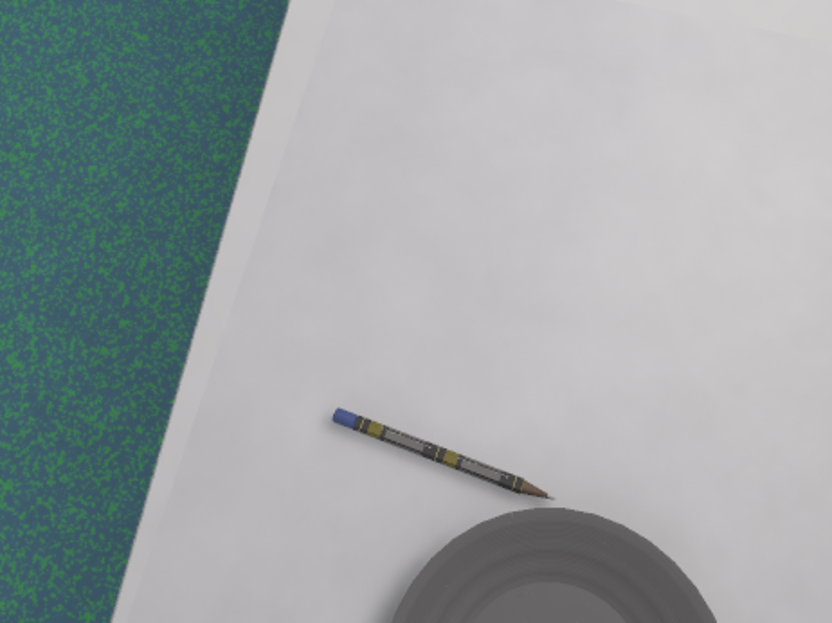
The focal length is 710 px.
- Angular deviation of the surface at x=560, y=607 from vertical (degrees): 90
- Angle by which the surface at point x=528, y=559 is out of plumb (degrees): 67
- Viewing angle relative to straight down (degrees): 14
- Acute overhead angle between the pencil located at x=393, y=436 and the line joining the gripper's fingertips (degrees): 20
